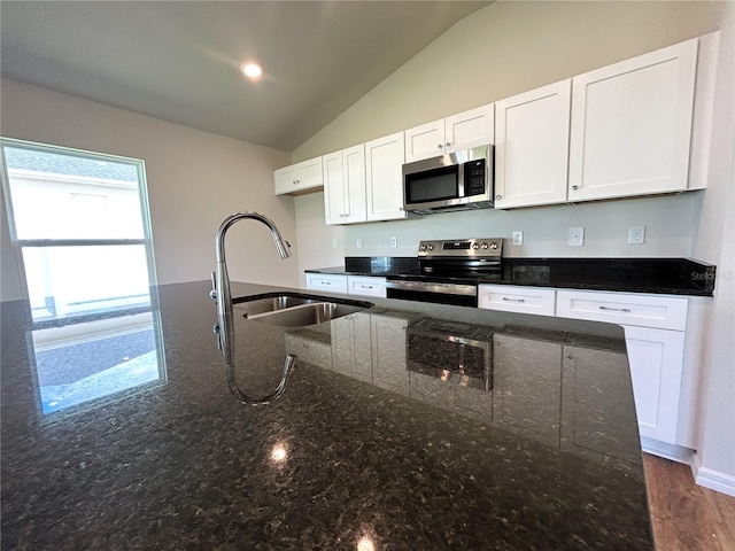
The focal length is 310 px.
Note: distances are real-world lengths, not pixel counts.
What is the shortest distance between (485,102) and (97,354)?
282 cm

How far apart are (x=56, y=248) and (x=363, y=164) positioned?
2625 mm

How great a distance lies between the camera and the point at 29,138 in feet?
7.48

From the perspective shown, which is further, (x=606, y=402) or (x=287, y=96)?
(x=287, y=96)

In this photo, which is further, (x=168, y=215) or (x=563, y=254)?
(x=168, y=215)

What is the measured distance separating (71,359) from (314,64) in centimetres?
278

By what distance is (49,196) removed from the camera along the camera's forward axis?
2439 millimetres

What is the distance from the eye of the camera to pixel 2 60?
2031 mm

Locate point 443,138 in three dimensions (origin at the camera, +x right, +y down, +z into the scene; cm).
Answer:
(59, -106, 238)

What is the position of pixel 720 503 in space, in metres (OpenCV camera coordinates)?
(1.55, 1.00, 1.36)

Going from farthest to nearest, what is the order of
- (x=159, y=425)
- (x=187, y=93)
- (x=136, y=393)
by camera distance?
(x=187, y=93) → (x=136, y=393) → (x=159, y=425)

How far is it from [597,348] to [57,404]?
1.04 meters

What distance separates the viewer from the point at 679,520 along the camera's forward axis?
1303 mm

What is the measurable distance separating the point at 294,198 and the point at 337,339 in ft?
12.1

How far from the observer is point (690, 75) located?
5.02 feet

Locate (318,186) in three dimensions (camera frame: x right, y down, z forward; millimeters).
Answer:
(-540, -985, 3428)

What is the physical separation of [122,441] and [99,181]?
10.4 feet

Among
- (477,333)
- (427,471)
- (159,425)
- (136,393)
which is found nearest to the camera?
(427,471)

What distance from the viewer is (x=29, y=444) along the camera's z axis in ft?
1.34

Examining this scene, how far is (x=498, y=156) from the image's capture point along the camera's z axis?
2.15m

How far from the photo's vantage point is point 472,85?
2.53 m

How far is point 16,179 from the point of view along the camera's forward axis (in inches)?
90.3

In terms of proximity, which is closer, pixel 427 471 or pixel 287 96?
pixel 427 471
